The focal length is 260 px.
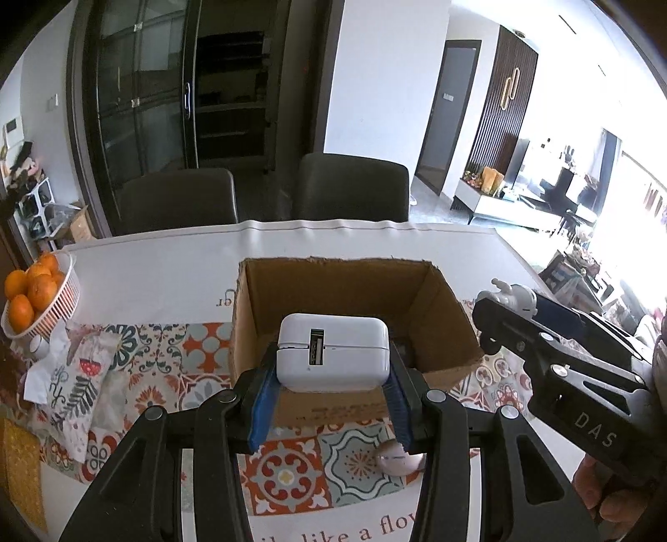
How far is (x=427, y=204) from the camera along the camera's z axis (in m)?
2.660

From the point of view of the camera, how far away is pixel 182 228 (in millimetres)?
564

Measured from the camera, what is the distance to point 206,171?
22.33 inches

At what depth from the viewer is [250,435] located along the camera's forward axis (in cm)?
6.1

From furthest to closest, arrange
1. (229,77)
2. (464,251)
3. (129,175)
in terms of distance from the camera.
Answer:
(229,77) → (129,175) → (464,251)

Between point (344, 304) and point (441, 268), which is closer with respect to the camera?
point (344, 304)

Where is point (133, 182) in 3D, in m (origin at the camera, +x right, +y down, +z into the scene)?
(-0.554, -0.284, 0.519)

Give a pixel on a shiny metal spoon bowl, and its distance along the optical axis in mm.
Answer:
(396, 457), 247 mm

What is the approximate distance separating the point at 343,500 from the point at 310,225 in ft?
1.859

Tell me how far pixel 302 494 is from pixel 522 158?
3.563 meters

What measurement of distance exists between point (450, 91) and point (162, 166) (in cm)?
369.7

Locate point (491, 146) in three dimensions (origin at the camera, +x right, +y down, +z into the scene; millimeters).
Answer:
(1771, -1510, 2120)

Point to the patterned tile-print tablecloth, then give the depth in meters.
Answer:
(288,471), 0.245 meters

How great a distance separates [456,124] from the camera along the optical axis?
8.986 feet

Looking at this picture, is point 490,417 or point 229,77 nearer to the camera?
point 490,417

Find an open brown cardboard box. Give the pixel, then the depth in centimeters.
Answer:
[442,317], 29.1 centimeters

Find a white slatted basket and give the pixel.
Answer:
(63, 300)

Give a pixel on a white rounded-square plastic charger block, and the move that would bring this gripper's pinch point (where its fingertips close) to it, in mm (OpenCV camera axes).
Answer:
(334,352), offset (1, -9, -39)

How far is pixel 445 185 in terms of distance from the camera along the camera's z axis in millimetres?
2703

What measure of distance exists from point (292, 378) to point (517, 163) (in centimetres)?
348.2

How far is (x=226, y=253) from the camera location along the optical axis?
0.513 metres

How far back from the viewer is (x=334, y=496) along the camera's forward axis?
0.227 meters
